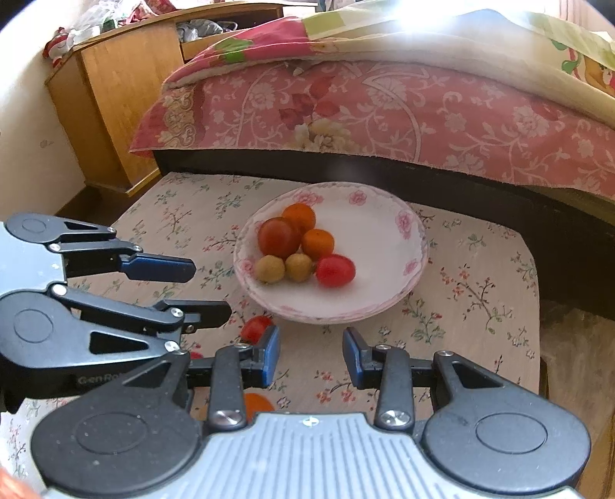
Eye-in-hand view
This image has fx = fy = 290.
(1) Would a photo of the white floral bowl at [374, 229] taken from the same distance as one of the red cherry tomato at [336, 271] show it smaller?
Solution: no
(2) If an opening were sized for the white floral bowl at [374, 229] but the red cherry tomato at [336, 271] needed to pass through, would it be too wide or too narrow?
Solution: too wide
